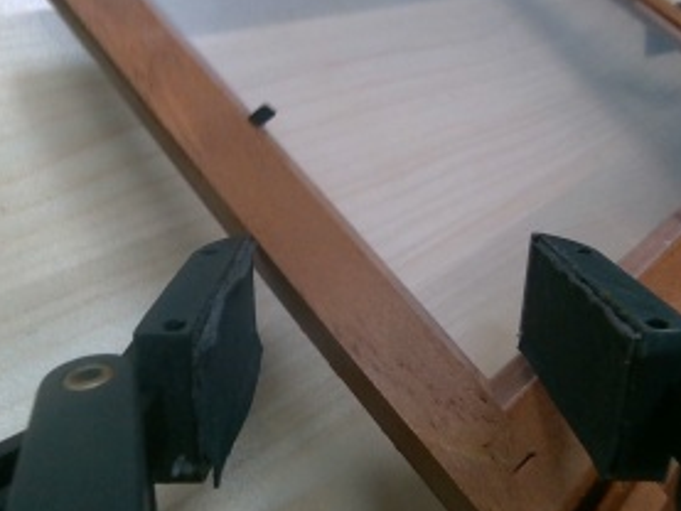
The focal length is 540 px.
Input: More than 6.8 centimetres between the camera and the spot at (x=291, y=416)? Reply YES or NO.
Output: YES.
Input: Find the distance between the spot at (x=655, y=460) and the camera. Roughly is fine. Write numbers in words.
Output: Seven centimetres.
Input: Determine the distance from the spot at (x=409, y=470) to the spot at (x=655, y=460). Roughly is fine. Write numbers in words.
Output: Seven centimetres.
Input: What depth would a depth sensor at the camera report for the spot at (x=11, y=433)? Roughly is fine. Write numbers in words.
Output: Eleven centimetres.
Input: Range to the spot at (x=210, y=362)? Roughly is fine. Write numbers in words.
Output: Seven centimetres.
